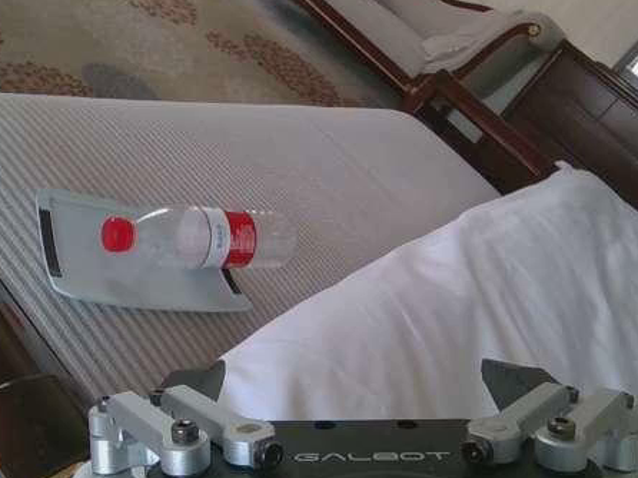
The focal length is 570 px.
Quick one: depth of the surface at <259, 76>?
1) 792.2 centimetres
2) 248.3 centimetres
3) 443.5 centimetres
2

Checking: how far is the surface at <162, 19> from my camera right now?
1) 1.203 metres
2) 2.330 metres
2

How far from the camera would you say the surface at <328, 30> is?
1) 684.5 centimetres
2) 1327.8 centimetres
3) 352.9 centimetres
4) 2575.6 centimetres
3

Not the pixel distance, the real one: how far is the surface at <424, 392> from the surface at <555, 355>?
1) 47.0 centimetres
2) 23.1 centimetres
2

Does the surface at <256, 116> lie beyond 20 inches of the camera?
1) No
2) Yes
2

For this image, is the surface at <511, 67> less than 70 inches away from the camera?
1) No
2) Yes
1

